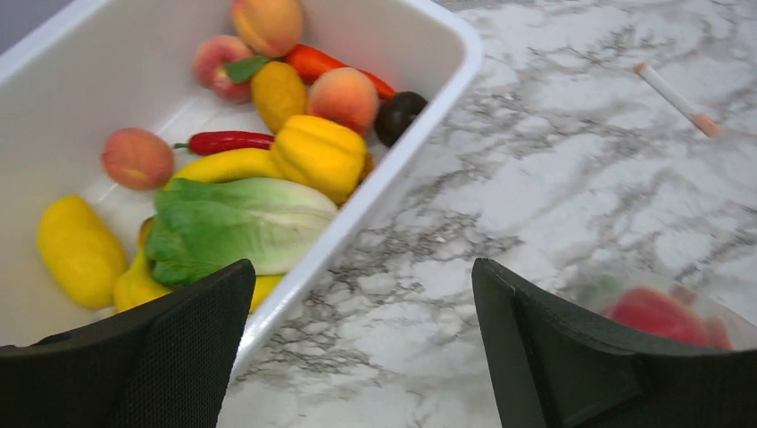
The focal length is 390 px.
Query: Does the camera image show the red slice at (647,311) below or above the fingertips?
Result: below
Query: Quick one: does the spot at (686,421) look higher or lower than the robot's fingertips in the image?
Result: lower
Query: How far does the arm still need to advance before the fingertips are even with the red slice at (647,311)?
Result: about 48 millimeters
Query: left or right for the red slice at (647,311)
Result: right
